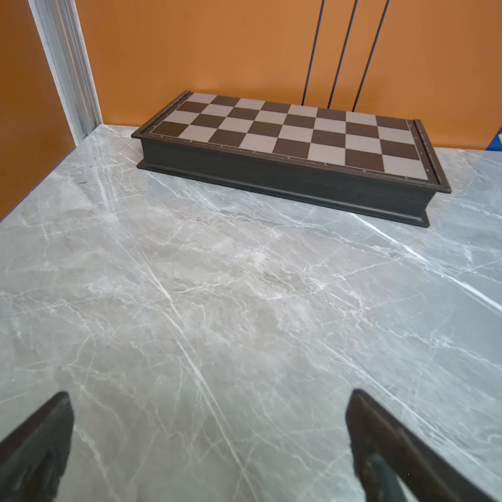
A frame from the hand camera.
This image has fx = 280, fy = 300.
### How far left or right of the fingertips is the folded chessboard at (x=288, y=143), in mm?
Right: 84 millimeters

### What forward advance puts the fingertips level with the folded chessboard at (x=288, y=143), in mm?
258 millimeters

